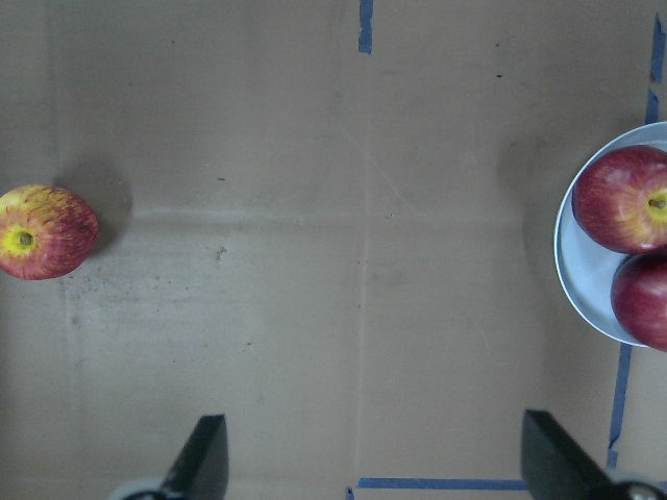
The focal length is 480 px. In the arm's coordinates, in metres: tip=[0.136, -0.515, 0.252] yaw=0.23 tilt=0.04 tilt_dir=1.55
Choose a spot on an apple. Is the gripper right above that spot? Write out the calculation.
Apple: at (49, 228)
Spot straight below the gripper: (348, 294)
Gap right in the picture ≈ -0.211 m
Gap up in the picture ≈ 0.065 m
Picture right, in the arm's axes = (cos(yaw), sin(yaw)) = (cos(0.23), sin(0.23)) = (0.974, 0.228)
Picture up, in the arm's axes = (-sin(yaw), cos(yaw)) = (-0.228, 0.974)
Move = gap right * picture right + gap up * picture up = -0.211 * (0.974, 0.228) + 0.065 * (-0.228, 0.974) = (-0.220, 0.015) m
Goal = tip + move = (0.136, -0.515) + (-0.220, 0.015) = (-0.084, -0.500) m
Distance to move = sqrt((-0.220)^2 + 0.015^2) = 0.221 m
Lined up (within 0.02 m)? 0.221 >= 0.02, so no
